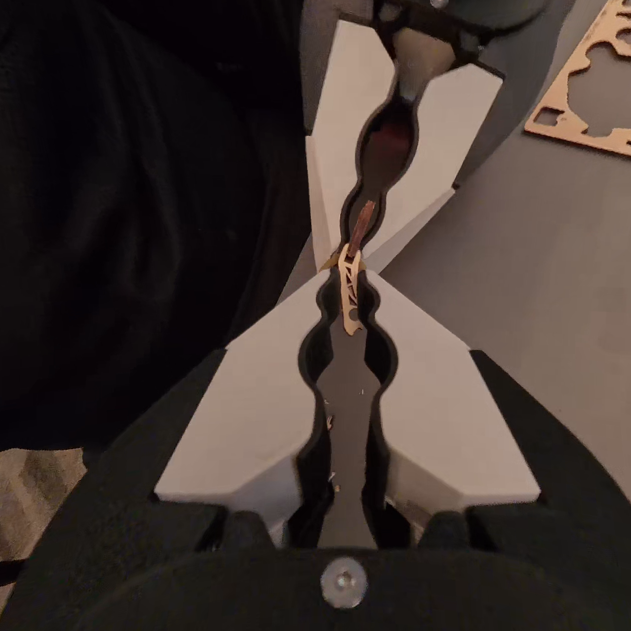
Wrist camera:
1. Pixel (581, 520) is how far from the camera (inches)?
2.2 inches.
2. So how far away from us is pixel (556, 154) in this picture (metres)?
Approximately 0.207 metres.
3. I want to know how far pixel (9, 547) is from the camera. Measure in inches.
69.1 inches, roughly.
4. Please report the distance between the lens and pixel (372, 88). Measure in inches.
That's 5.6 inches.
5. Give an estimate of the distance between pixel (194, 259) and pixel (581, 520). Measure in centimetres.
Roughly 25.0 centimetres.
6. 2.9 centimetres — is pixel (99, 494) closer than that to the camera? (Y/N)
N.
